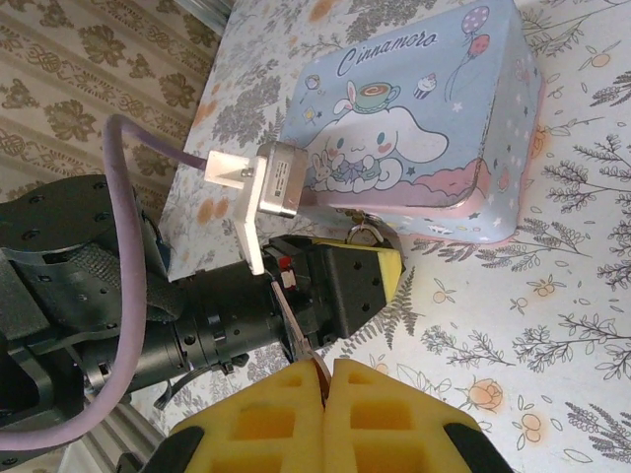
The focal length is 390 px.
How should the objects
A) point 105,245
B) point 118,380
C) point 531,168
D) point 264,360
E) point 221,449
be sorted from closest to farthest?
point 221,449, point 118,380, point 105,245, point 531,168, point 264,360

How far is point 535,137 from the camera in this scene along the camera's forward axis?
0.249 m

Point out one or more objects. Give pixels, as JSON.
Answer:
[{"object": "key", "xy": [296, 330]}]

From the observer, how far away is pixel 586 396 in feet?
0.627

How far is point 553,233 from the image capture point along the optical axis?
0.736 ft

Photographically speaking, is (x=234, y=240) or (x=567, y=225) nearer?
(x=567, y=225)

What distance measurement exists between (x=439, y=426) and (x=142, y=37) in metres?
0.802

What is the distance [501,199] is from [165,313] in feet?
0.625

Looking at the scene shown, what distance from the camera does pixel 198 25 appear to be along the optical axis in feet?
2.471

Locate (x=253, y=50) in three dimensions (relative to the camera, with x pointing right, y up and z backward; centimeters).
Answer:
(-9.9, 28.5, -58.8)

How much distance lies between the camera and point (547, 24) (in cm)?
26.9

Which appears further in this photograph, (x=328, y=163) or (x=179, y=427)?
(x=328, y=163)

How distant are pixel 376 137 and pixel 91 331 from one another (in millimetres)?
188

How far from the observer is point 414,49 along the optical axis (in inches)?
9.54

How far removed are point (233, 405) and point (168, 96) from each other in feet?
2.488

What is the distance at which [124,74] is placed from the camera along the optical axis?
66.2 cm

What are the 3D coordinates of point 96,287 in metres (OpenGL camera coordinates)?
(-0.092, -0.021, -0.158)

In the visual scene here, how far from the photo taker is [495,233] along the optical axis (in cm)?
23.1
